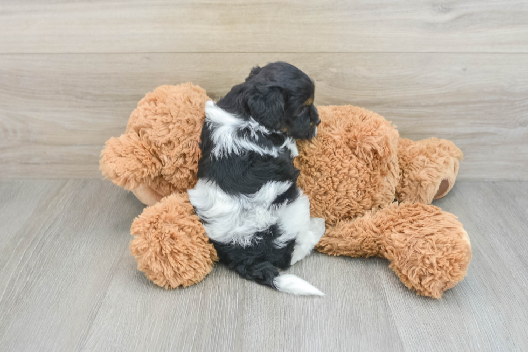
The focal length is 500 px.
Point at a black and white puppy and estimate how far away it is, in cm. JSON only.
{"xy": [259, 177], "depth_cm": 57.1}
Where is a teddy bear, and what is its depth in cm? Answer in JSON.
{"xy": [331, 177], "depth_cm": 63.1}
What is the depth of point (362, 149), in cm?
62.0
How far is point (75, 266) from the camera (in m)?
0.629
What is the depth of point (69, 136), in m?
0.777
